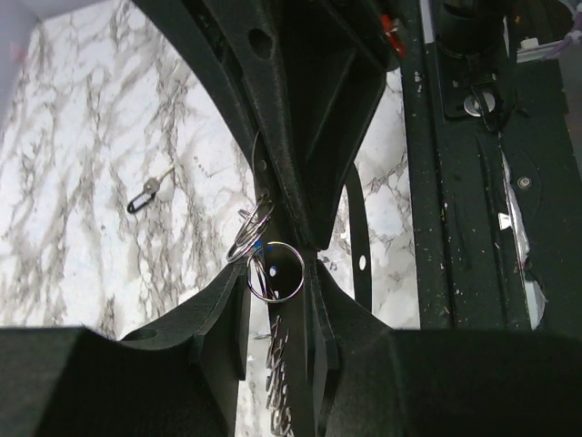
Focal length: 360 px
Looking at the spot at [319, 142] and the spot at [185, 322], what sits nearer the lens is the spot at [185, 322].
Of the spot at [58, 169] and the spot at [383, 87], the one sitting further away is the spot at [58, 169].
Straight-line distance, the spot at [291, 18] to the spot at [185, 322]: 11 cm.
Relative to the camera, the spot at [249, 259] sits at a depth of 14 cm.
The range offset of the spot at [525, 239] beyond the spot at [291, 18] is 21 cm.
From the spot at [249, 259] to the spot at [58, 169] it is 57 cm.
